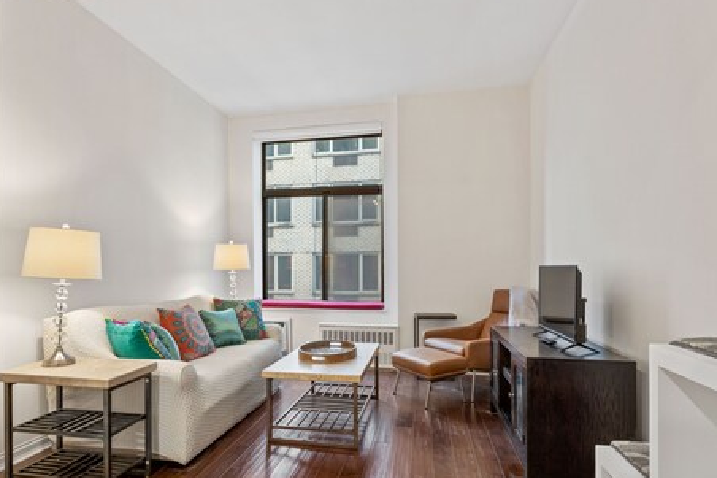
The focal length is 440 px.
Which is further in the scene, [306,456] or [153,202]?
[153,202]

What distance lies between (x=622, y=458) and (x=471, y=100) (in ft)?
13.5

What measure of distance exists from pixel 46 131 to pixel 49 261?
98 cm

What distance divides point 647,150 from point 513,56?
216cm

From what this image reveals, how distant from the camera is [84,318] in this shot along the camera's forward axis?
8.16ft

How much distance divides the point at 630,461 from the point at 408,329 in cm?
360

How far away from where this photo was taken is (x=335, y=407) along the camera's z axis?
330 centimetres

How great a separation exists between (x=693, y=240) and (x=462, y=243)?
2902 mm

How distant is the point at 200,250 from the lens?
4515 mm

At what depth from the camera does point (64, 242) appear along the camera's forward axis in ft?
7.26

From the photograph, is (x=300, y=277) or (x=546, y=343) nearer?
(x=546, y=343)

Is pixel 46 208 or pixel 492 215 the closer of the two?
pixel 46 208

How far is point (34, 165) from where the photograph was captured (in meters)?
2.53

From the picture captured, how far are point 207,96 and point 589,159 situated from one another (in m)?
3.66

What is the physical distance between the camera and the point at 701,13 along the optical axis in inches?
70.9

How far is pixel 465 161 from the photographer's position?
475 cm

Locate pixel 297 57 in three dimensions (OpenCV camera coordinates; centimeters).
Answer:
(-55, -154, 383)

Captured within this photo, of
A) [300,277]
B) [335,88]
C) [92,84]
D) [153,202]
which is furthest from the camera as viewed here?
[300,277]

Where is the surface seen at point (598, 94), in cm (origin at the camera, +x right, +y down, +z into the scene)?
(144, -86, 283)

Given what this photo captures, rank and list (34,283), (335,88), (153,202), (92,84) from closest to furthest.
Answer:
(34,283)
(92,84)
(153,202)
(335,88)

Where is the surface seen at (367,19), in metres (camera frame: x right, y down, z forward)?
(0.04, -1.58, 3.29)

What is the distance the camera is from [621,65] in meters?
2.52

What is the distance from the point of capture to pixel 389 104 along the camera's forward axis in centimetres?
498
